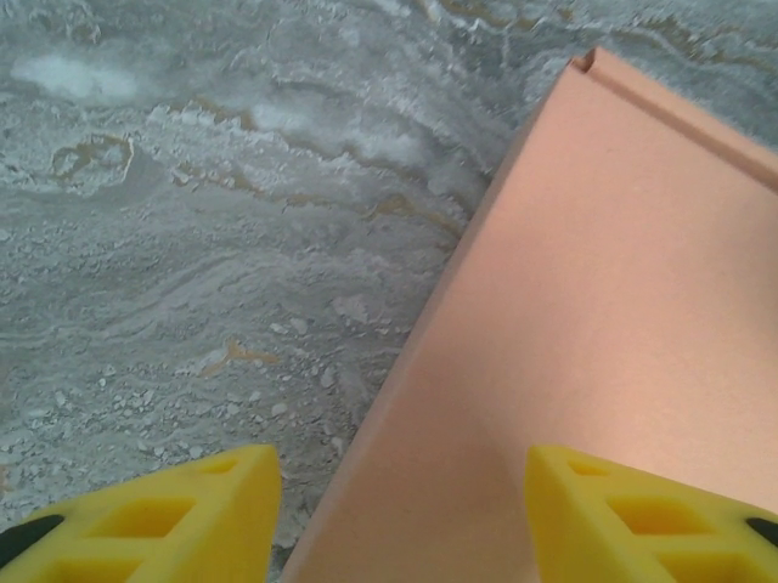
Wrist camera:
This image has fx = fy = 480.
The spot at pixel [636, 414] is 4 centimetres above the counter.
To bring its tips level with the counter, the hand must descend 4 centimetres.
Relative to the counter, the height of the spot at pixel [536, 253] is 4 centimetres.
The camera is 14 centimetres above the counter.
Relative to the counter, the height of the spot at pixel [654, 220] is 4 centimetres.
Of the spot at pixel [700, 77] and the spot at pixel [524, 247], the spot at pixel [700, 77] is lower.
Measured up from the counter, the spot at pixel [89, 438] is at 0 centimetres.
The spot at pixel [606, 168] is 4 centimetres above the counter.
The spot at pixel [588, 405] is 4 centimetres above the counter.
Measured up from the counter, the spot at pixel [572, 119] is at 4 centimetres.
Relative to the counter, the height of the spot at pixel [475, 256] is 4 centimetres.
